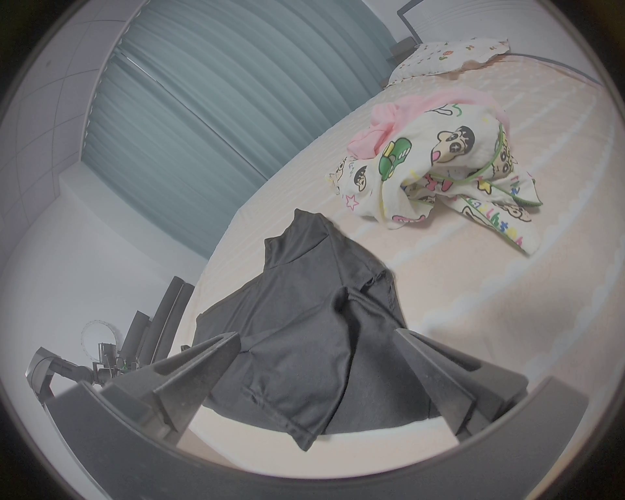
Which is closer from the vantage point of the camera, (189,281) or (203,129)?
(203,129)

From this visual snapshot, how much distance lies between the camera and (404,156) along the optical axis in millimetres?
130

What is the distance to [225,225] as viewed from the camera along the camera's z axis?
1.974 metres

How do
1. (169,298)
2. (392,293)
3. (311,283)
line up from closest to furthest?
(392,293) → (311,283) → (169,298)

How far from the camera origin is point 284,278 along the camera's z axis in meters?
0.291

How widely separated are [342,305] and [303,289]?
83 millimetres

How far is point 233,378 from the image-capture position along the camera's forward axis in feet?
0.727

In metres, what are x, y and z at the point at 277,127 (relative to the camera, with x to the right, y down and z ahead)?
(-0.297, -1.042, 1.231)

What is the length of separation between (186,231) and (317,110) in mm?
2178

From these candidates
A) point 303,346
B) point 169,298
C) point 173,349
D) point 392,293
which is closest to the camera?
point 392,293

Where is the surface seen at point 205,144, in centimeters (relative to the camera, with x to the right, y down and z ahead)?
(-101.6, -99.8, 127.1)

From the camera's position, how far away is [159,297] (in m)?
1.645

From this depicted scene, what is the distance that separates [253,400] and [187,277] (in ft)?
8.362

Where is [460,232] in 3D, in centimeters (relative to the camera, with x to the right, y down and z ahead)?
(15.5, -1.8, 14.1)

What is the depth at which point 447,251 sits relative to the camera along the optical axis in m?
0.143

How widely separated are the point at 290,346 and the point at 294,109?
1.587m

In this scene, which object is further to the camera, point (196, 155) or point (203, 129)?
point (196, 155)

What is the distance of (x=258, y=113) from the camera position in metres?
1.131

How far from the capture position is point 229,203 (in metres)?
1.750

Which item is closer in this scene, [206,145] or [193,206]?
[206,145]

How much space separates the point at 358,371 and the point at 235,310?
30.7 centimetres

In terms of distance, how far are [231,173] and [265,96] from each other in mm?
786

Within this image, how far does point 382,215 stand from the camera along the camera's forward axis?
0.191m
